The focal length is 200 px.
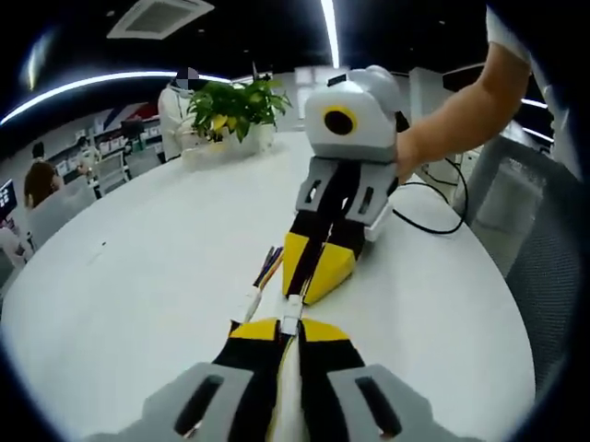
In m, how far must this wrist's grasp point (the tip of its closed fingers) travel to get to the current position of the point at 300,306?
0.013

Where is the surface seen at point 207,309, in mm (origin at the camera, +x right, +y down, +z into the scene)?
(-68, 65, 135)

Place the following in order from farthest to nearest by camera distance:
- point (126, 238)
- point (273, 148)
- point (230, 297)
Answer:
point (273, 148), point (126, 238), point (230, 297)

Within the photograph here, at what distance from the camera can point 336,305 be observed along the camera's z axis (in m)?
0.135

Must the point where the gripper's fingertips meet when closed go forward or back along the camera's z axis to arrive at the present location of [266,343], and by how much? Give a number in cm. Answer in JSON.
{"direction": "back", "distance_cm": 5.0}

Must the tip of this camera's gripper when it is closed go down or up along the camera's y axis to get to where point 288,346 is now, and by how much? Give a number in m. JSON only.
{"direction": "down", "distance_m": 0.026}

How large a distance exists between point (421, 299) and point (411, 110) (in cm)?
538.3

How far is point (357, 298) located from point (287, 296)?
0.054 metres

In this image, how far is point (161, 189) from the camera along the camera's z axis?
17.67 inches

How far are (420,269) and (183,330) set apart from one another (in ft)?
0.702

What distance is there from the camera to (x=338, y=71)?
3930mm

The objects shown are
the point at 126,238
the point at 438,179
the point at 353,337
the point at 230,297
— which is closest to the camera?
the point at 353,337

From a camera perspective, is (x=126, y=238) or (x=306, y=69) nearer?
(x=126, y=238)

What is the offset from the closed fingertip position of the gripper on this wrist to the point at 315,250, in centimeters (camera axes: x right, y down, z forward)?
(2.1, -3.3, 2.9)

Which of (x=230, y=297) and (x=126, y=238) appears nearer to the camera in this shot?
(x=230, y=297)

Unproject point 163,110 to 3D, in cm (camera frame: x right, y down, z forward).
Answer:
(-95.8, -87.1, 100.3)

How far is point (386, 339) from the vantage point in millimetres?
105

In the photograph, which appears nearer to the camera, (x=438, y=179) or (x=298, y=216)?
(x=298, y=216)

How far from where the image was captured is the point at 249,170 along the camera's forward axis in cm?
48.2

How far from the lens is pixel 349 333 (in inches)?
4.47

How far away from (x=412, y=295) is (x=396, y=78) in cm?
611.8

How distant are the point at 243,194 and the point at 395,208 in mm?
254

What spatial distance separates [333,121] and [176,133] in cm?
140.5

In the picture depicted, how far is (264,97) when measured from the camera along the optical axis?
542 mm

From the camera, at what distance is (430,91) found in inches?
106.97

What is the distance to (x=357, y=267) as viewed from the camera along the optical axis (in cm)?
16.9

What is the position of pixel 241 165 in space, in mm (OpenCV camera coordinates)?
(-158, -193, 558)
